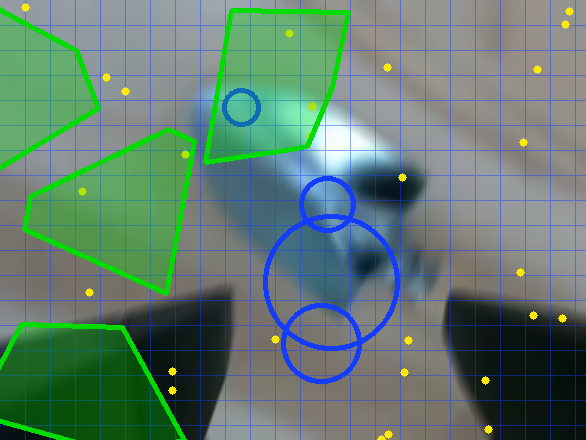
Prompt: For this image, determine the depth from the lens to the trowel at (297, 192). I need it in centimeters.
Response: 12.9

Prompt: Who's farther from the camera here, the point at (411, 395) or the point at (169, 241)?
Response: point at (411, 395)

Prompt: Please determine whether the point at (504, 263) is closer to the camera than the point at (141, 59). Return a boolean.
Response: False

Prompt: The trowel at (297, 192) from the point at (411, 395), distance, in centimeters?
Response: 8.4

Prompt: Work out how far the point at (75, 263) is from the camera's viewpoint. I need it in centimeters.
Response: 13.1

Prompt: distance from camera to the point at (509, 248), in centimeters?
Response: 14.4

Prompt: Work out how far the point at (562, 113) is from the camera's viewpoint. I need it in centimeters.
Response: 13.2

